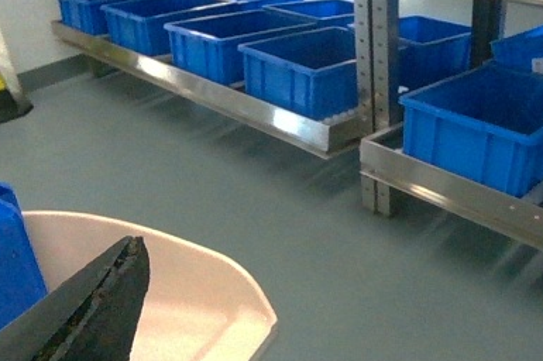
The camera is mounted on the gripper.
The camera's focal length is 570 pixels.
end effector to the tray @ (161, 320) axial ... 11.6 centimeters.
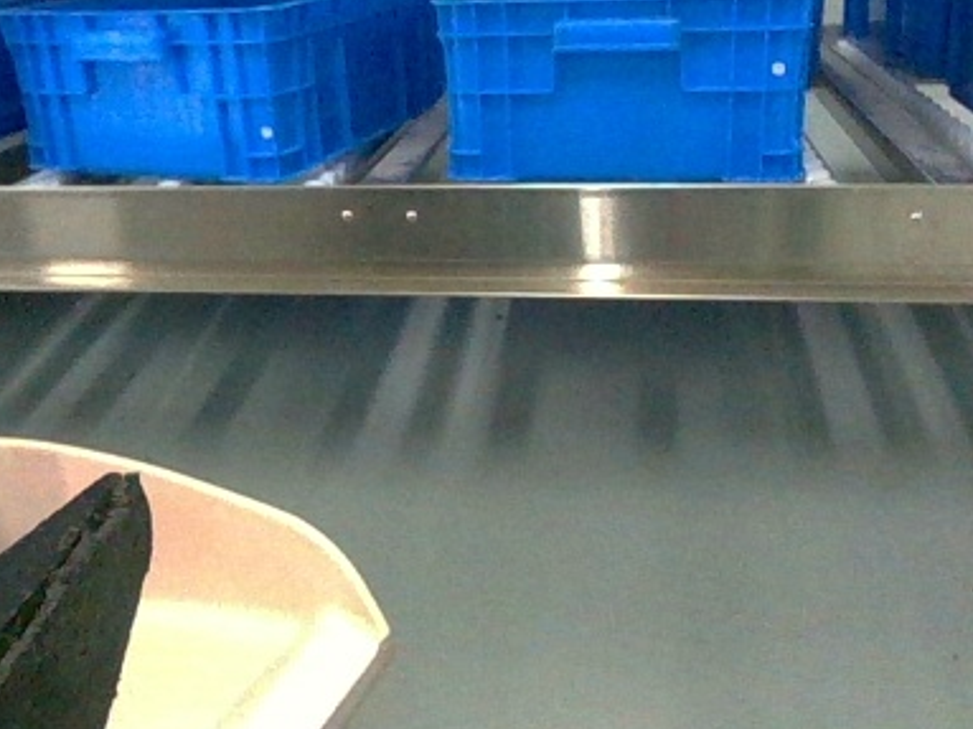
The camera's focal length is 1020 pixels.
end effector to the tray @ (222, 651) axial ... 10.6 centimeters.
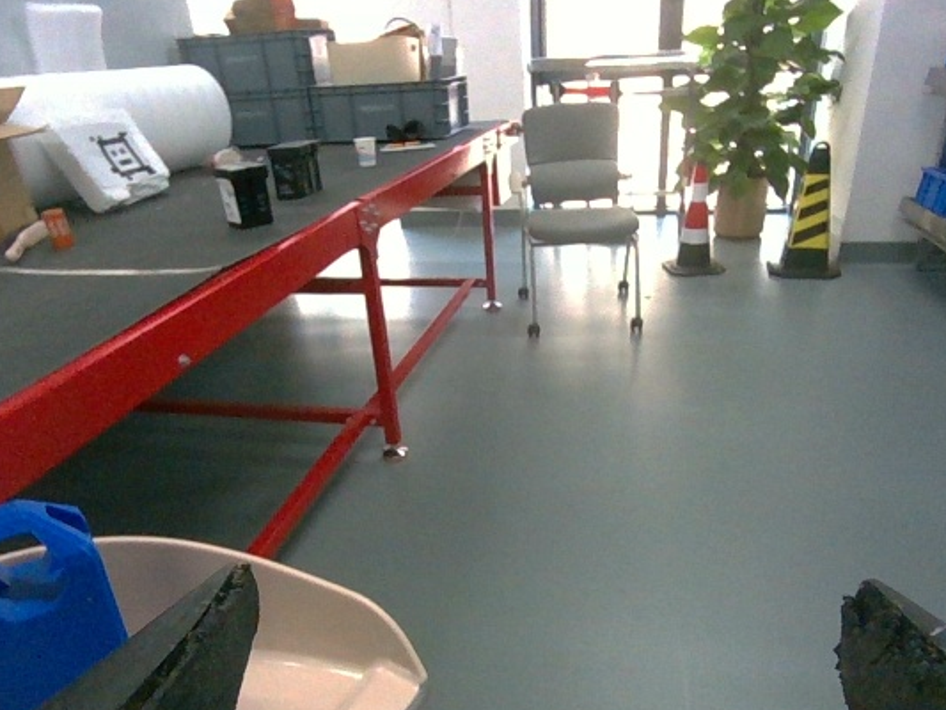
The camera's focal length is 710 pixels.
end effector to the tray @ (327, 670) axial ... 11.9 centimeters.
